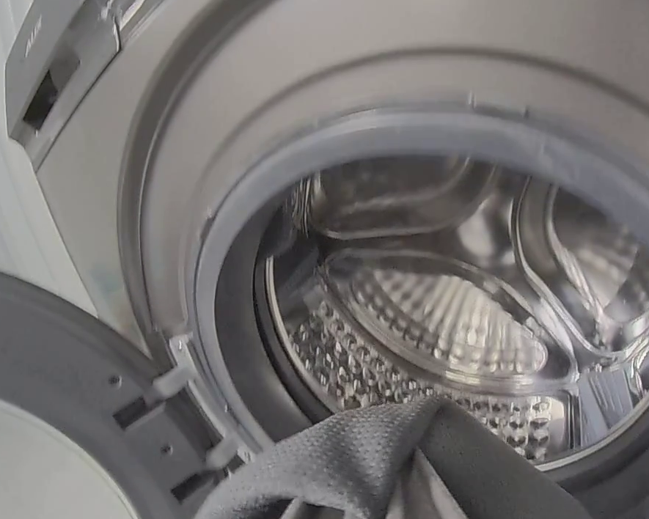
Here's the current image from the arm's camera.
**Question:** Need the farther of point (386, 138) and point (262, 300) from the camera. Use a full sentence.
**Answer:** Given point (386, 138) and point (262, 300), the farther one from the lens is point (262, 300).

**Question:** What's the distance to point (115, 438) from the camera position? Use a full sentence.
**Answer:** The z-distance from the camera to point (115, 438) is 10.2 inches.

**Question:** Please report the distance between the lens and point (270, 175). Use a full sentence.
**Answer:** The photo places point (270, 175) at a depth of 7.2 inches.

